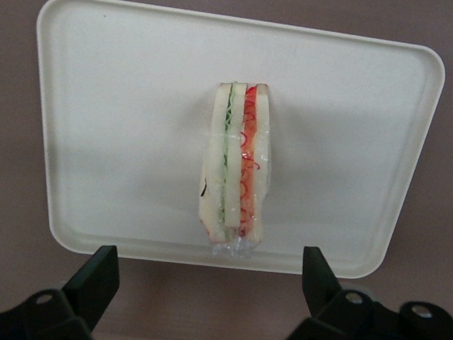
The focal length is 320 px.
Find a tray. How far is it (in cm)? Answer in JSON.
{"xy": [121, 113], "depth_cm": 31.1}
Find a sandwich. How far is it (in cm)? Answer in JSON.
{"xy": [236, 171], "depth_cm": 24.5}
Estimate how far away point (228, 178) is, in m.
0.24
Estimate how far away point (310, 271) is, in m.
0.13
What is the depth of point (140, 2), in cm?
28.0
